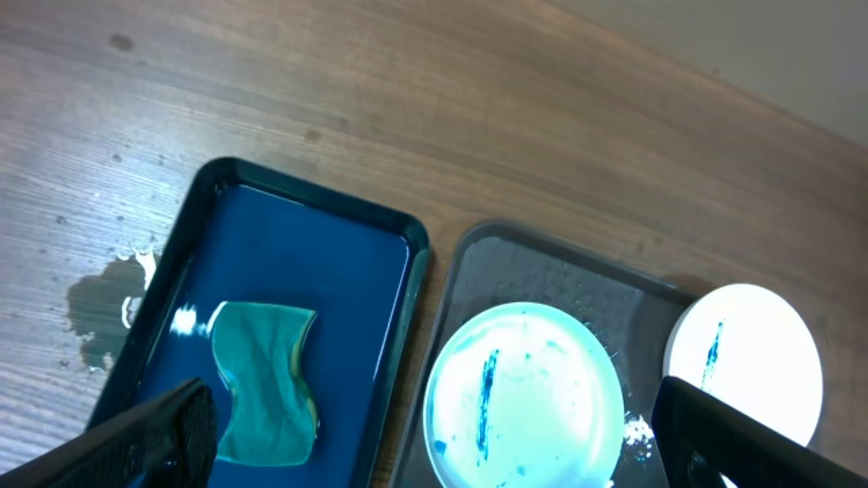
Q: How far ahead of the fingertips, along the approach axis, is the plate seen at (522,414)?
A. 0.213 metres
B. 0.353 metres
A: A
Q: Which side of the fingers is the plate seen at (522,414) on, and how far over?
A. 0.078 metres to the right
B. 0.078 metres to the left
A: A
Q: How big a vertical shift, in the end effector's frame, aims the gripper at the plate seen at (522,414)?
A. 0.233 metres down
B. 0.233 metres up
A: A
